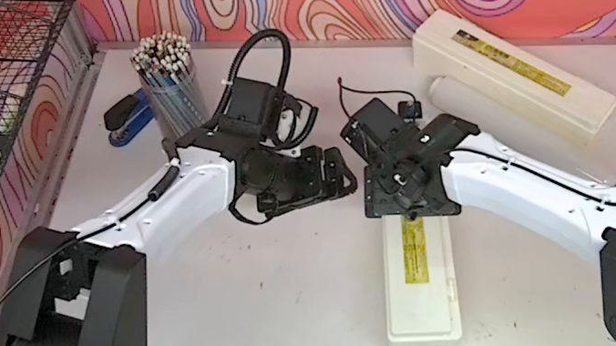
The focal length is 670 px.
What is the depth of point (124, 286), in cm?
47.0
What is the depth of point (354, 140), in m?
0.755
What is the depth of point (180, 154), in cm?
64.1
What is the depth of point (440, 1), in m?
1.200
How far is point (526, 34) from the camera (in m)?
1.244
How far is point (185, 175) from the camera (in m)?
0.606
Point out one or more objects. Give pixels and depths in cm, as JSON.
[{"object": "blue stapler", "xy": [124, 116], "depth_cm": 106.4}]
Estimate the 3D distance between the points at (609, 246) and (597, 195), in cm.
5.3
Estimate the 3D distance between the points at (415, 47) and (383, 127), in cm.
42.9
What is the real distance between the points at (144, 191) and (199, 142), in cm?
10.7
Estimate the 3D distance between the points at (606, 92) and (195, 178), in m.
0.688
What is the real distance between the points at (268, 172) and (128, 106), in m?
0.421
